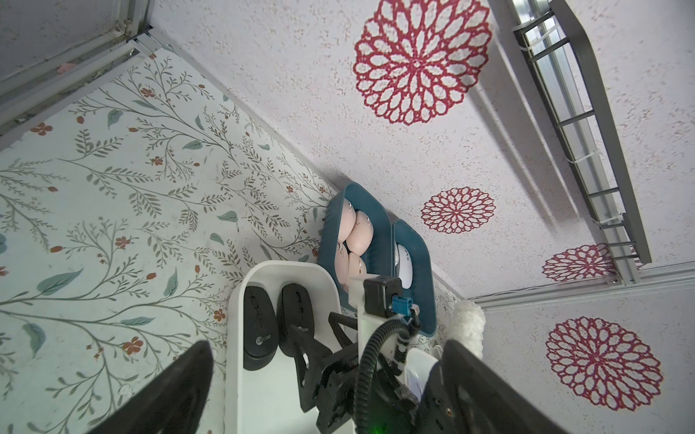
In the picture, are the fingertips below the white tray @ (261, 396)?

no

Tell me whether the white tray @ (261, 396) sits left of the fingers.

yes

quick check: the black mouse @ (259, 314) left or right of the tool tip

left

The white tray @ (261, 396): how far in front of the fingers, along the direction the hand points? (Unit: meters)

0.119 meters

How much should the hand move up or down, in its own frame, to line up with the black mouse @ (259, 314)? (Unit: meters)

down: 0.168 meters

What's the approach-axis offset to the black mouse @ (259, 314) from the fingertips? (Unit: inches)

6.7 inches

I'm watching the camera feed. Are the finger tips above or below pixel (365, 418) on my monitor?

above

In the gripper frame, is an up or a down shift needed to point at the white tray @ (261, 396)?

down

